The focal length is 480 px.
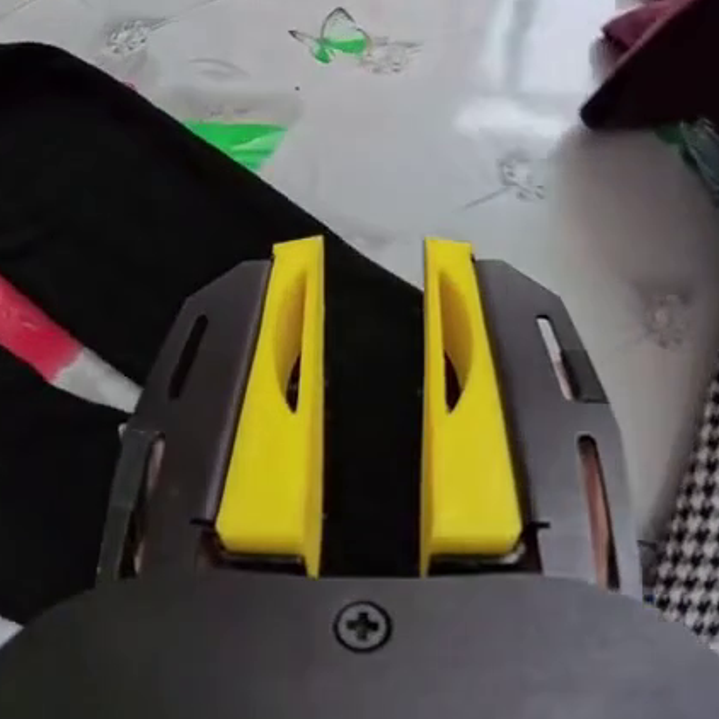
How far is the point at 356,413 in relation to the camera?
253 mm

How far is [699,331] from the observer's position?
265 mm

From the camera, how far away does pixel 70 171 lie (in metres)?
0.267

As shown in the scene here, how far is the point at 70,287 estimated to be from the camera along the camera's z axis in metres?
0.261

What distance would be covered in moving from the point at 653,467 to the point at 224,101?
13.93 inches

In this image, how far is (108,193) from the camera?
26.6 cm

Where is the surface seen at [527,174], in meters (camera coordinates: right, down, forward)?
(0.106, -0.110, 0.272)

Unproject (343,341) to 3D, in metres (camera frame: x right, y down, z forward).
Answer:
(-0.009, -0.009, 0.257)

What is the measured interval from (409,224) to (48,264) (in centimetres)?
22.8

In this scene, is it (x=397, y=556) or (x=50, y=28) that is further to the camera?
(x=50, y=28)

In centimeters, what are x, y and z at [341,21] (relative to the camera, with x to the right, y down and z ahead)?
(-1.1, -23.6, 28.3)

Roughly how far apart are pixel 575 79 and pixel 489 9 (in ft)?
0.275

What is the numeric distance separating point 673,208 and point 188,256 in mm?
313

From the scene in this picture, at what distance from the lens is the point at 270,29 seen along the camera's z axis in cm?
28.2

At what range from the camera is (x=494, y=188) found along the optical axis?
10.67 inches

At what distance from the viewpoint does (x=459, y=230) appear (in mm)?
268

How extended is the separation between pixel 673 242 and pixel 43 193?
42.1 cm

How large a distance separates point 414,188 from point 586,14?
219mm

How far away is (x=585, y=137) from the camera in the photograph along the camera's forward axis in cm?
27.6
